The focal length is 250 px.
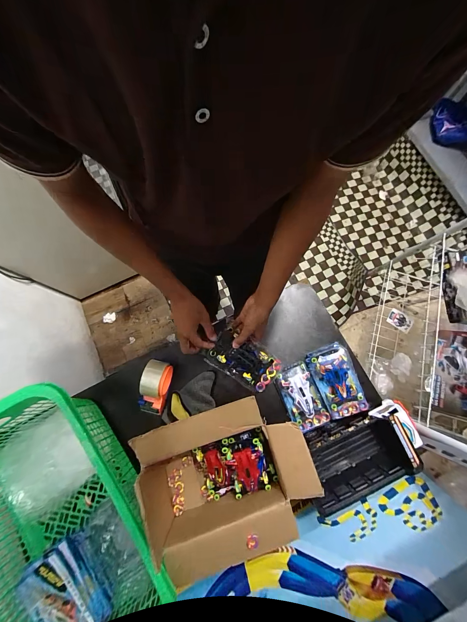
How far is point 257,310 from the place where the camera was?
1.829 feet

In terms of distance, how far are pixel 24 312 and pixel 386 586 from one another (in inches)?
57.37

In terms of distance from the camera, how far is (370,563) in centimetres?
53.7

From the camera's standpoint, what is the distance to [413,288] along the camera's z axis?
4.909 feet

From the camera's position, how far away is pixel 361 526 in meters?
0.593

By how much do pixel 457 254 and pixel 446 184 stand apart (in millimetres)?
1066

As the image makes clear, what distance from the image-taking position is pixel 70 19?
0.486 feet

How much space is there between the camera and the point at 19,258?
43.28 inches

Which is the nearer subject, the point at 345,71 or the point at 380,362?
the point at 345,71

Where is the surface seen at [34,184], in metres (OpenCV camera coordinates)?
(-0.969, -0.618, 1.219)

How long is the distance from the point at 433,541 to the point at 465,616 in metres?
0.318

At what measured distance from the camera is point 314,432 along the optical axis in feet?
2.148

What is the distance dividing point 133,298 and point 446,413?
1519 mm

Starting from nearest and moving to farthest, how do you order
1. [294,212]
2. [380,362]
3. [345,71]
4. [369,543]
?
[345,71]
[294,212]
[369,543]
[380,362]

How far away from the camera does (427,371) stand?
736 millimetres

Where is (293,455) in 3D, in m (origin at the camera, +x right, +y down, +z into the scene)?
(0.125, 0.299, 0.519)

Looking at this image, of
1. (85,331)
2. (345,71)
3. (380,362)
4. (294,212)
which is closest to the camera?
(345,71)

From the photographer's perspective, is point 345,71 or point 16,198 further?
point 16,198

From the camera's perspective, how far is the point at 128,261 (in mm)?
473

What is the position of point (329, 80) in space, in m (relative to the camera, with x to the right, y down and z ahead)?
(0.072, -0.174, 0.189)

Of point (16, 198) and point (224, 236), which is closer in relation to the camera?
point (224, 236)

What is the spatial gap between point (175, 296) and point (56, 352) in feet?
3.227

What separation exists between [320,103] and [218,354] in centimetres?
51.2
